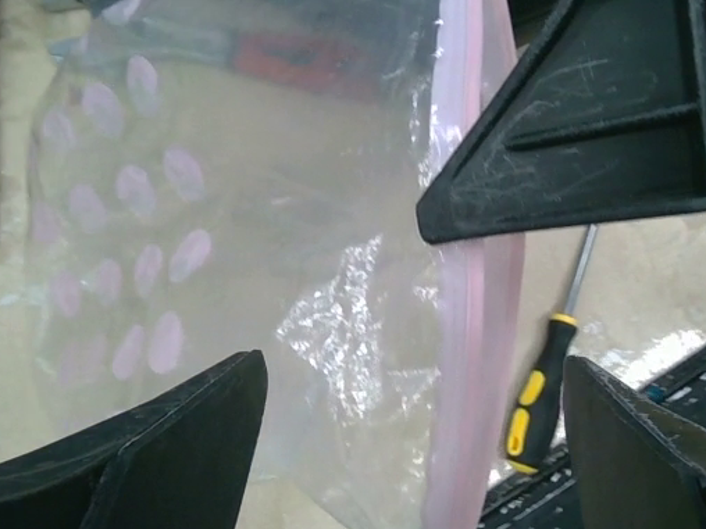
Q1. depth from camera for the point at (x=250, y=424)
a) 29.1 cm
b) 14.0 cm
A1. b

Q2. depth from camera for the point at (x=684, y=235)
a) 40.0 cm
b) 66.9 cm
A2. a

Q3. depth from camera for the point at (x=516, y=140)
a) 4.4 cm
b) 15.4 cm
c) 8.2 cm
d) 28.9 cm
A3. b

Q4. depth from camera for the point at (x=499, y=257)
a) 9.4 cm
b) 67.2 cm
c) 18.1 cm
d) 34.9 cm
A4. c

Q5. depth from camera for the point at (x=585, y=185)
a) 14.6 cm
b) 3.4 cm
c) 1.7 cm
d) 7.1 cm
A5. a

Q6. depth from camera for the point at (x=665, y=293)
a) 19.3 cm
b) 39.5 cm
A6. b

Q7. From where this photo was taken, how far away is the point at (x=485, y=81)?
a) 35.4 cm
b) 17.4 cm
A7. b

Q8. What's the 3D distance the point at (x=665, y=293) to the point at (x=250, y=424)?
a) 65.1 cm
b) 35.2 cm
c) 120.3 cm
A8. b

